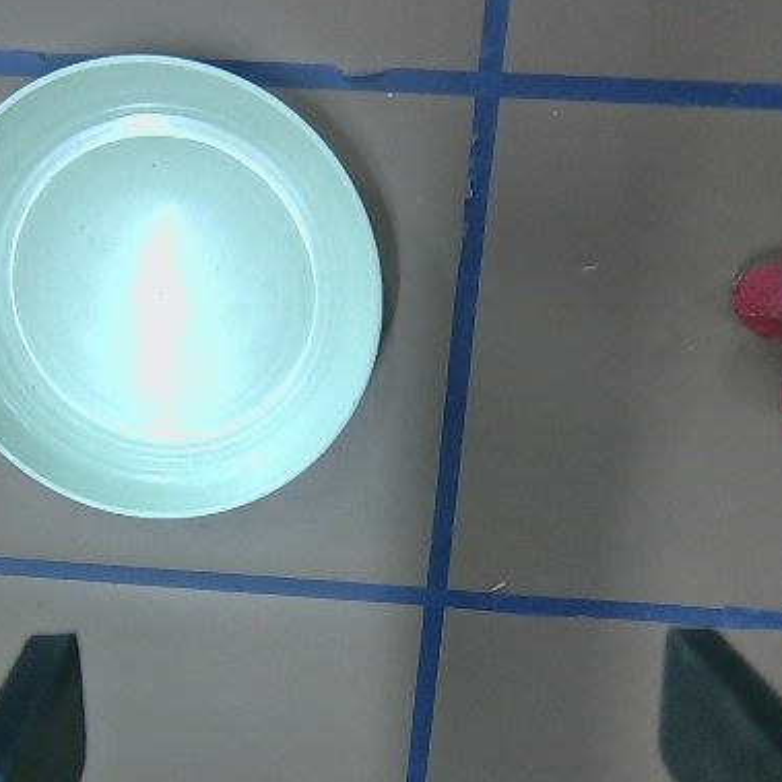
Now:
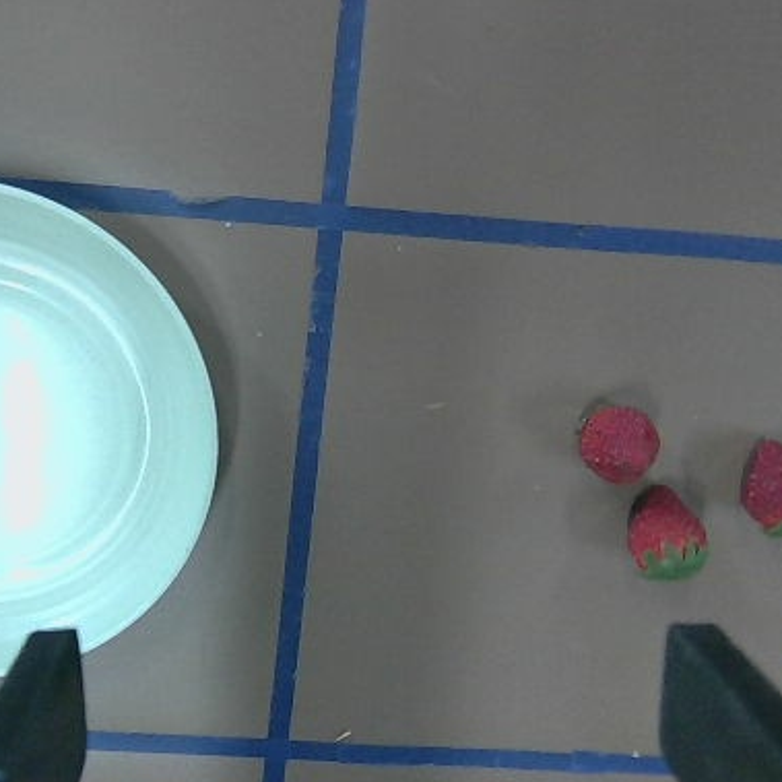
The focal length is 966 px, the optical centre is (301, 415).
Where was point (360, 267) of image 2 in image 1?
[516, 133]
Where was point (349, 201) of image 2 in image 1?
[506, 68]
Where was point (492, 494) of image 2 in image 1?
[645, 352]
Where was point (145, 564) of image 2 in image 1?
[315, 418]
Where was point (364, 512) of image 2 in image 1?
[519, 371]
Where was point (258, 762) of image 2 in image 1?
[418, 610]
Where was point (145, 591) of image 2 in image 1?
[315, 442]
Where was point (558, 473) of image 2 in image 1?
[711, 331]
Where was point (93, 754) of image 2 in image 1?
[266, 598]
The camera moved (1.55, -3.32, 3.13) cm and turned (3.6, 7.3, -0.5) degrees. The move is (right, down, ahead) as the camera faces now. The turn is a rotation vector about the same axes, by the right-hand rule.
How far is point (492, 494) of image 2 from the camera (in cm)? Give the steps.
In image 1: (645, 352)
Lens distortion: small
Without the rotation = (645, 352) rotated by (-3.6, -7.3, 0.5) degrees = (511, 416)
Disparity in y = 416 - 494 = -78 px
Pixels from centre = 416 - 415 = 1 px
Depth = (focal length * move down - pixels from centre * move ahead) / disparity = (966 * (-3.32) - 1 * 3.13) / (-78) = (-3207.12 - 3.13) / (-78) = -3210.25 / (-78) = 41.2 cm
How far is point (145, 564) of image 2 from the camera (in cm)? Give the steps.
In image 1: (315, 418)
Lens distortion: small
Without the rotation = (315, 418) rotated by (-3.6, -7.3, 0.5) degrees = (191, 479)
Disparity in y = 479 - 564 = -85 px
Pixels from centre = 479 - 415 = 64 px
Depth = (focal length * move down - pixels from centre * move ahead) / disparity = (966 * (-3.32) - 64 * 3.13) / (-85) = (-3207.12 - 200.32) / (-85) = -3407.44 / (-85) = 40.1 cm
